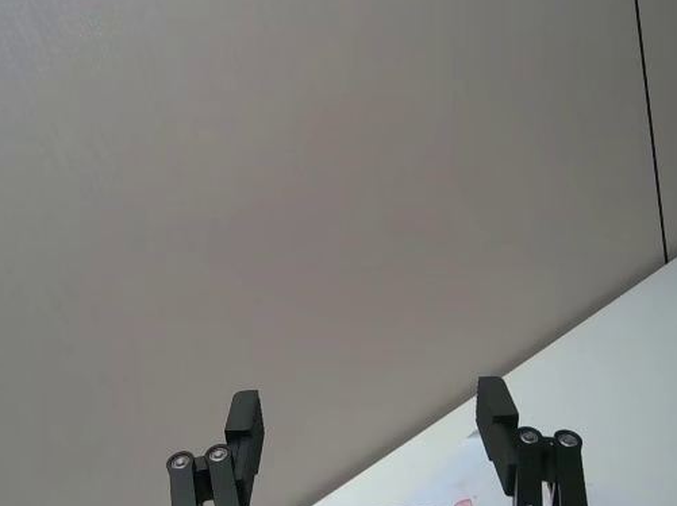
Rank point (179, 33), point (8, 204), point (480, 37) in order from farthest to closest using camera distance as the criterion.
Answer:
1. point (480, 37)
2. point (179, 33)
3. point (8, 204)

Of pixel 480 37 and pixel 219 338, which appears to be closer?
pixel 219 338

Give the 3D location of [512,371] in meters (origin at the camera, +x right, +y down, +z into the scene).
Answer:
(0.143, 0.097, 0.441)

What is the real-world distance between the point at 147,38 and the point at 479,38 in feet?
0.776

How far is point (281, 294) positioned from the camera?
0.345 m

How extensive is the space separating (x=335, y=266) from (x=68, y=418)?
0.589ft

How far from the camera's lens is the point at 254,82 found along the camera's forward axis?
12.31 inches

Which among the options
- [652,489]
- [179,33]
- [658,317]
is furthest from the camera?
[658,317]

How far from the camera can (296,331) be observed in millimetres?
354

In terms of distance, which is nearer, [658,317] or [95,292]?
[95,292]

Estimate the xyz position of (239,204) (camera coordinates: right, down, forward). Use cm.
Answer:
(-6.0, -3.0, 32.2)

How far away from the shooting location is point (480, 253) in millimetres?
421

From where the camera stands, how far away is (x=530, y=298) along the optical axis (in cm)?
45.7

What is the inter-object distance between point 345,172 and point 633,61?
1.028 ft

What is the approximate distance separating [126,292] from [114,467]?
102 millimetres

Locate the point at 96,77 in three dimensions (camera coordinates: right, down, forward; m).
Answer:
(-0.126, -0.092, 0.272)

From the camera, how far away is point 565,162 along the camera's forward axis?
0.451m

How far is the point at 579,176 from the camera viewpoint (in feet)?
1.517

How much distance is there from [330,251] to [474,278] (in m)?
0.133

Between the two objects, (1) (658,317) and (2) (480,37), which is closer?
(2) (480,37)

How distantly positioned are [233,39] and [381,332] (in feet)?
0.722

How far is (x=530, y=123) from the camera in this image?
1.390 feet

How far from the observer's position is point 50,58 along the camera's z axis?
0.857 feet
